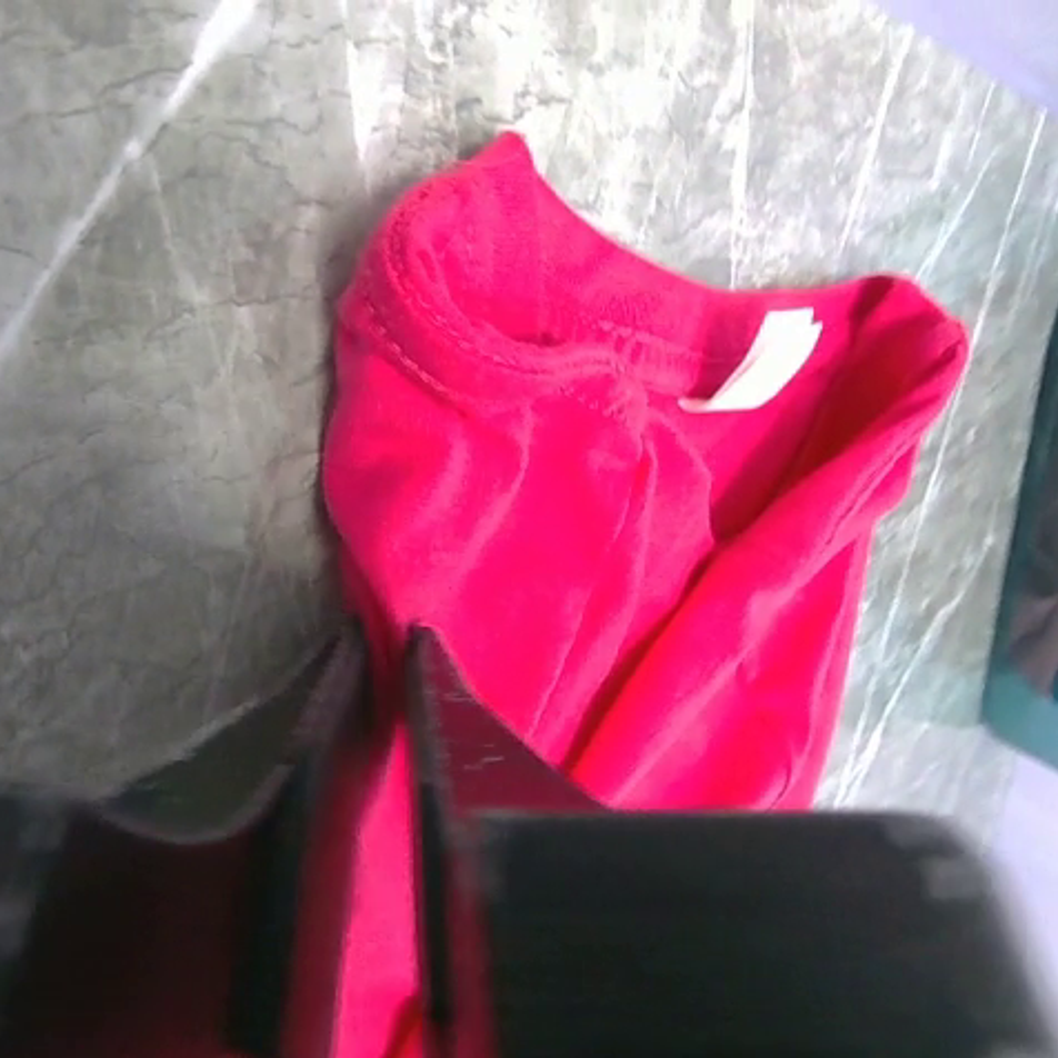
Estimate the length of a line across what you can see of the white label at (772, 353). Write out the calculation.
Real span ≈ 3.1 cm
Edge pixels: (713, 412), (812, 315)
Apparent span = √((812 − 713)² + (412 − 315)²) = 139 px
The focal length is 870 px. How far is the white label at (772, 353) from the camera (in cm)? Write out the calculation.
Depth = focal length × real span ÷ apparent span = 870 × 3.1 ÷ 139 = 19.4 cm
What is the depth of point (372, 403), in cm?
13.8
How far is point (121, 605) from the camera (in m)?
0.12
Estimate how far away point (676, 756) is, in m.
0.22
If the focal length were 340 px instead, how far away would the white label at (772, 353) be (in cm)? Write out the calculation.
Depth = focal length × real span ÷ apparent span = 340 × 3.1 ÷ 139 = 7.6 cm
